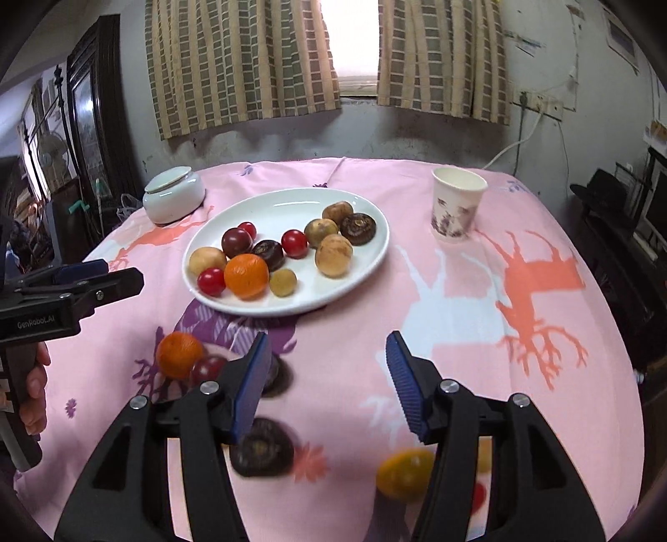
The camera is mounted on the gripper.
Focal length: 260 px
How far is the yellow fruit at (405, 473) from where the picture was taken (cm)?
About 11cm.
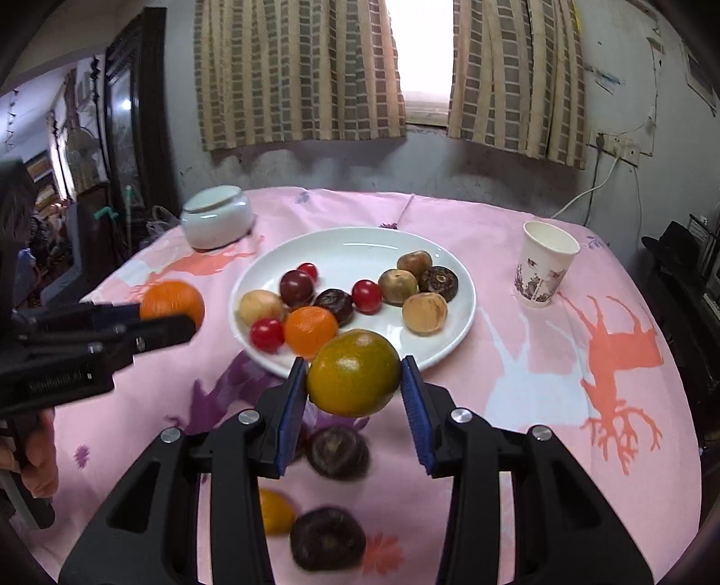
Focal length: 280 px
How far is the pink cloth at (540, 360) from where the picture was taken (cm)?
About 22cm.
